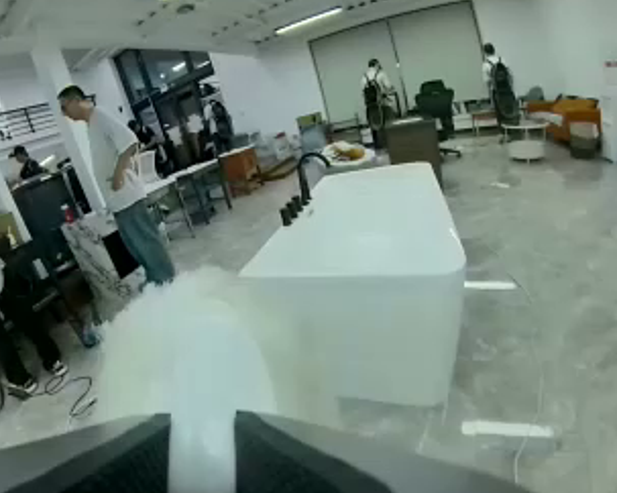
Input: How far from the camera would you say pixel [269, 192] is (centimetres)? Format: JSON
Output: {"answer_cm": 485.9}
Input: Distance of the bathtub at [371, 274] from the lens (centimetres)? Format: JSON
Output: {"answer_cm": 96.5}
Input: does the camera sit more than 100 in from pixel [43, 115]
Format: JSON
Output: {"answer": true}
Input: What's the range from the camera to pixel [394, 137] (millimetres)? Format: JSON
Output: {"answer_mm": 2991}
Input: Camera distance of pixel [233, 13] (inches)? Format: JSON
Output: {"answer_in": 161.1}
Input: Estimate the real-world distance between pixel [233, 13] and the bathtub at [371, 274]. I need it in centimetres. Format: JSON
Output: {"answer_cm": 496.6}
